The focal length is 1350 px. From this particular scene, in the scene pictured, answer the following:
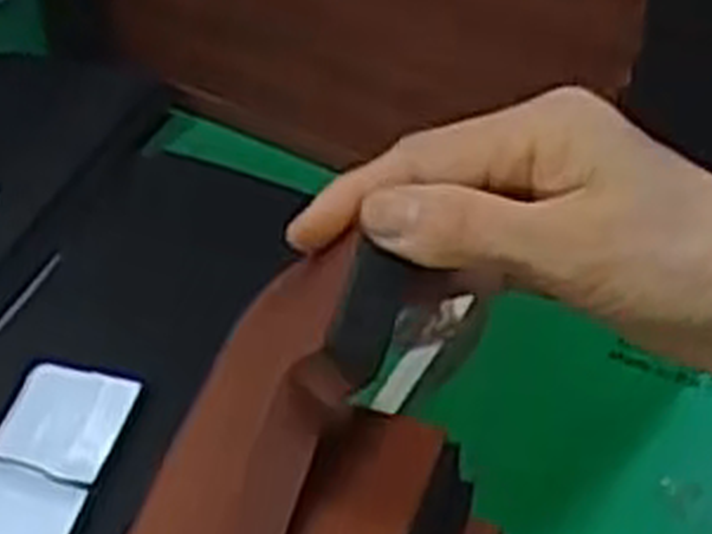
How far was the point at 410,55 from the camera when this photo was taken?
553 millimetres

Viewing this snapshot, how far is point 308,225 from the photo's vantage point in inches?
13.76

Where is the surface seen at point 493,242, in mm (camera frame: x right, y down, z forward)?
(32, -6, 329)

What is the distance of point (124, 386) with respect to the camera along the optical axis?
0.493 meters

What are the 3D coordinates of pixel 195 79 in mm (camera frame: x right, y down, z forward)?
(-75, -88, 629)

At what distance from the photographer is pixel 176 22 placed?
609mm

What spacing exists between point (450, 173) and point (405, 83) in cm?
22.8

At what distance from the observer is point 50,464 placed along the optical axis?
0.466m

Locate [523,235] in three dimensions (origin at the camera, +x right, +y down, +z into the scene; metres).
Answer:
(0.040, -0.008, 0.330)

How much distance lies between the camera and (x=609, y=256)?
1.071 ft

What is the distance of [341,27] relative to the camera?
1.862ft

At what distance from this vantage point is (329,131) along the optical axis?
1.992ft

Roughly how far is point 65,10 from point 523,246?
1.207ft

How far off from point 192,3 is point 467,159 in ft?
0.951

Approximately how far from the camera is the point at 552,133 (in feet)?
1.113
